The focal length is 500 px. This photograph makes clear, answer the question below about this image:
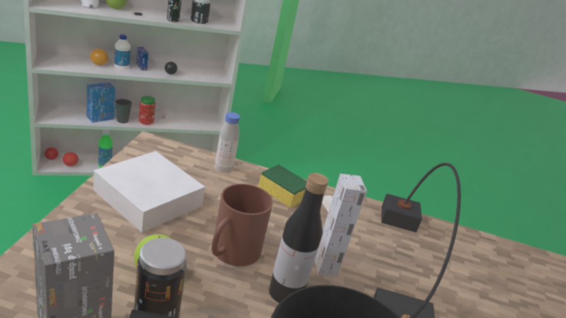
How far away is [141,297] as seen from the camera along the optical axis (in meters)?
0.67

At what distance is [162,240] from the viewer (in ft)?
2.22

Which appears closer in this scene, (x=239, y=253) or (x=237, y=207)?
(x=239, y=253)

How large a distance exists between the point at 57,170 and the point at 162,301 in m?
1.84

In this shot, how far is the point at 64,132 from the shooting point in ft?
7.75

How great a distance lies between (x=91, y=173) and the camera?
2324 millimetres

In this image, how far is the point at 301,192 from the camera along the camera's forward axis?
3.483 feet

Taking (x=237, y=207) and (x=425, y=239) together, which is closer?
(x=237, y=207)

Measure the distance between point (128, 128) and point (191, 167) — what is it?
1250 millimetres

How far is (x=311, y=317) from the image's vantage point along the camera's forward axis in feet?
2.42

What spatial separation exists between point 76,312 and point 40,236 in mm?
101

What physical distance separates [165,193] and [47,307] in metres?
0.38

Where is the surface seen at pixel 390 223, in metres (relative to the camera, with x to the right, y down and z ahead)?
(0.229, 0.137, 1.074)

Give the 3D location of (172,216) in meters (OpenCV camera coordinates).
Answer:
(-0.208, 0.107, 0.944)

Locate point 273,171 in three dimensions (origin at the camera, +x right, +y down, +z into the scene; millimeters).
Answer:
(-20, 27, 1094)

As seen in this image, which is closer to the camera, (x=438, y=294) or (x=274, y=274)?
(x=274, y=274)

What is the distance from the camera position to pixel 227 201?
0.90 meters

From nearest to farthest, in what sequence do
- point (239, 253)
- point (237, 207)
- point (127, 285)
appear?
point (127, 285) < point (239, 253) < point (237, 207)

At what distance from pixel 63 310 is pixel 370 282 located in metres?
0.53

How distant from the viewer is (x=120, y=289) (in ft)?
2.56

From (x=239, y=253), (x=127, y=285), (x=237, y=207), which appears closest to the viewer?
(x=127, y=285)

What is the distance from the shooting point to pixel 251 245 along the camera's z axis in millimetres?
858

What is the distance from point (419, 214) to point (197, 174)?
19.07 inches
